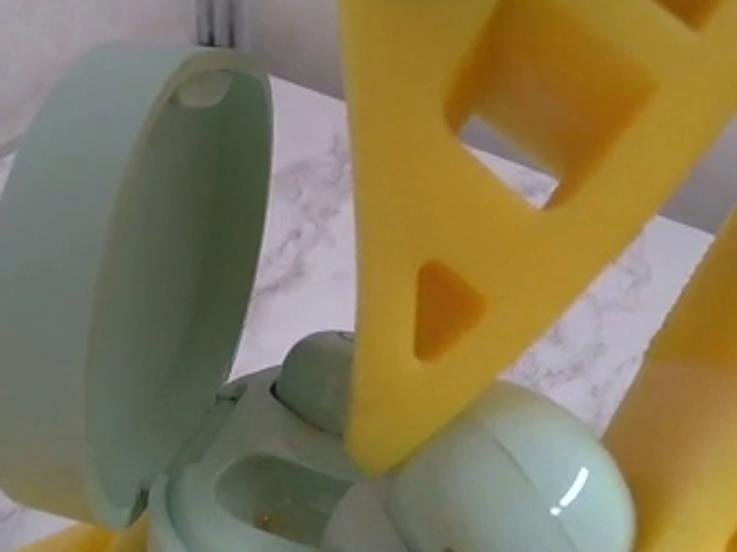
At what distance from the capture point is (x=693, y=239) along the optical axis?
66.2 cm

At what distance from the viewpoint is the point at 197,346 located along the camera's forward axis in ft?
0.329

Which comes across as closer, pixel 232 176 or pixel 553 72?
pixel 553 72

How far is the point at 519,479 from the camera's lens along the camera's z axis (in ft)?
0.175

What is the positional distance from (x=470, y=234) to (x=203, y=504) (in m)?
0.032

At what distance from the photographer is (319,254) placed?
0.608 metres

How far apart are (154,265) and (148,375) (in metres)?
0.011

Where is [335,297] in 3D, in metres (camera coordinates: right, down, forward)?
(-0.022, 0.014, 0.574)

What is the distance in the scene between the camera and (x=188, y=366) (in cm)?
9.7

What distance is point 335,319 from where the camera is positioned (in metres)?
0.556

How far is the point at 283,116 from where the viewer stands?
2.473 ft

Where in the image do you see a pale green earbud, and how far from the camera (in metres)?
[517, 528], 0.053 metres

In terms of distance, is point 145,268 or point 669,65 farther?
point 145,268

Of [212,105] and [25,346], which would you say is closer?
[25,346]

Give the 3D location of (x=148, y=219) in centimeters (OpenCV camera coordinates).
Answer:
(-2.2, -0.6, 8.5)

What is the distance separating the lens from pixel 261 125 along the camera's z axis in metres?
0.099

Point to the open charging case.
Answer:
(116, 294)

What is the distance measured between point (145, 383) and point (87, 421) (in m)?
0.029
